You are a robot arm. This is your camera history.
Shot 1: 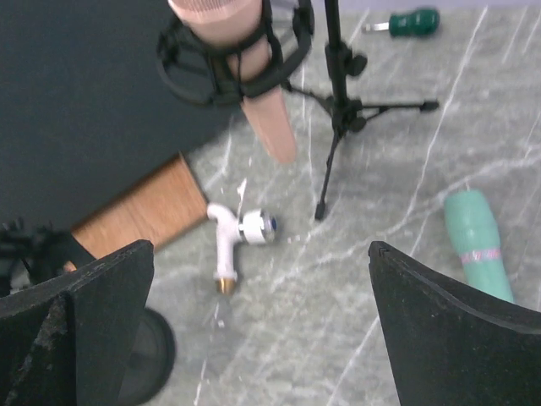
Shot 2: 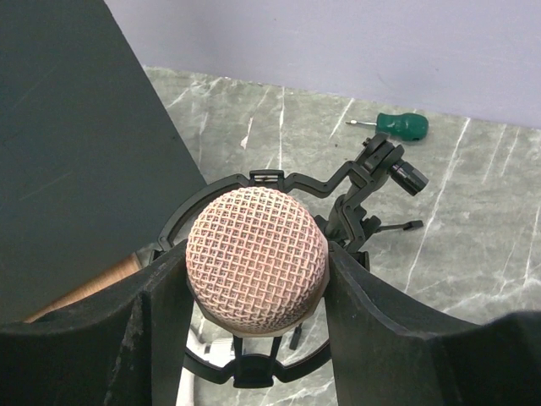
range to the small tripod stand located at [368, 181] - 7.1 inches
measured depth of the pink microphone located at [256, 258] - 4.5 inches
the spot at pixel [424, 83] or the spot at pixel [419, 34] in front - the spot at pixel [419, 34]
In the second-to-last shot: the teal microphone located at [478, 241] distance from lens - 13.6 inches
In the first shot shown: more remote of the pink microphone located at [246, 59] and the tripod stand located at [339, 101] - the tripod stand
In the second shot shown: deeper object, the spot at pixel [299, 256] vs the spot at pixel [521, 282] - the spot at pixel [521, 282]
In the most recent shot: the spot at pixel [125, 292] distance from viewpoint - 3.6 inches
